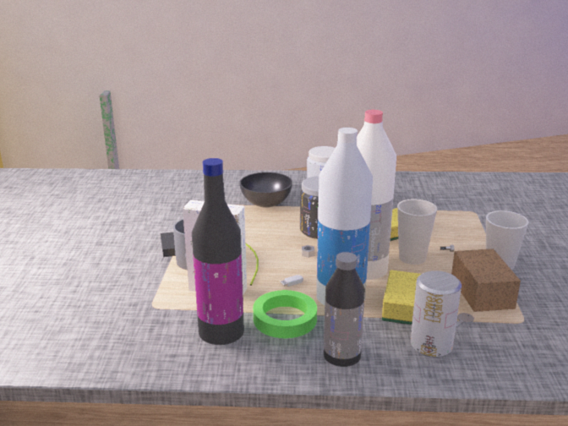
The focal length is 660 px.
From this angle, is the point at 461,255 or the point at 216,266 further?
the point at 461,255

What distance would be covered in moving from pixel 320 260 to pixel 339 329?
178mm

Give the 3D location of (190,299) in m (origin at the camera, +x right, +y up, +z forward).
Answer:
(-0.167, -0.155, 1.173)

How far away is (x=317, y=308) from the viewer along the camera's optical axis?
1150 mm

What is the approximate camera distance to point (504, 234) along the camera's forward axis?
3.999ft

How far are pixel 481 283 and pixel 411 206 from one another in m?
0.238

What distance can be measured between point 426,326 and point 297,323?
0.668 ft

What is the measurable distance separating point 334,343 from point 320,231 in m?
0.203

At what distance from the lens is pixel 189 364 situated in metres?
1.010

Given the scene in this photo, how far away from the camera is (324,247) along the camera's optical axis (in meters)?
1.111

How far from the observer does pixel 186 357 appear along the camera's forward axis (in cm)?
102.7

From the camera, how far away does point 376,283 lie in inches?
48.14

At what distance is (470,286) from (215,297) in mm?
450

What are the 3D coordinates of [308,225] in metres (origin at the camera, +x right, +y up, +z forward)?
(0.050, -0.026, 1.370)

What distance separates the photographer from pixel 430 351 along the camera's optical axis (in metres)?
1.020

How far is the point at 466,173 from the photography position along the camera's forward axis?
1.706 m

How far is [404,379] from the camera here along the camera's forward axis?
38.61 inches

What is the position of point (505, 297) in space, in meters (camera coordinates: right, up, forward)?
(0.379, -0.144, 1.134)

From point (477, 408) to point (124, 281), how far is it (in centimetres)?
65.9
